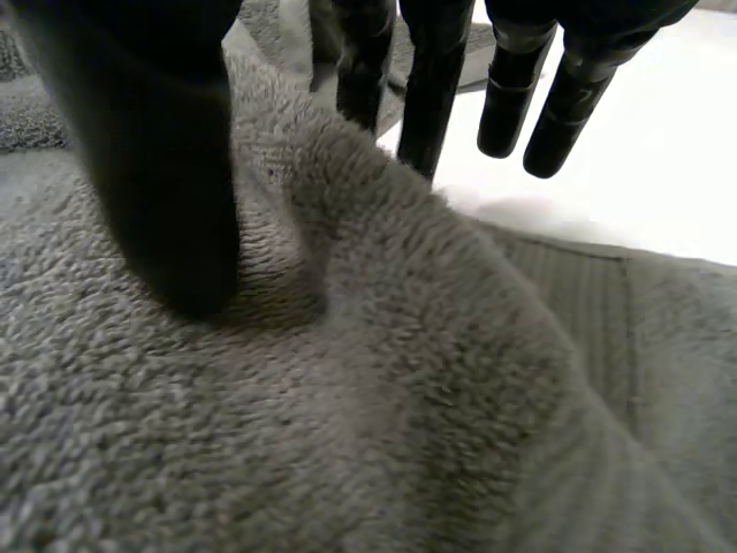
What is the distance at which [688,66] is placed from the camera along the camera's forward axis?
1.241ft

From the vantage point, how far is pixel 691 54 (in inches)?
15.55

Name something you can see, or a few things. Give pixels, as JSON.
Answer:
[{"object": "towel", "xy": [344, 403]}]

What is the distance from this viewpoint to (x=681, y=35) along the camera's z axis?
427 mm

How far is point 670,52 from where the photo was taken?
0.400 m

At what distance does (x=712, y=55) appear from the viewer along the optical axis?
38.9cm
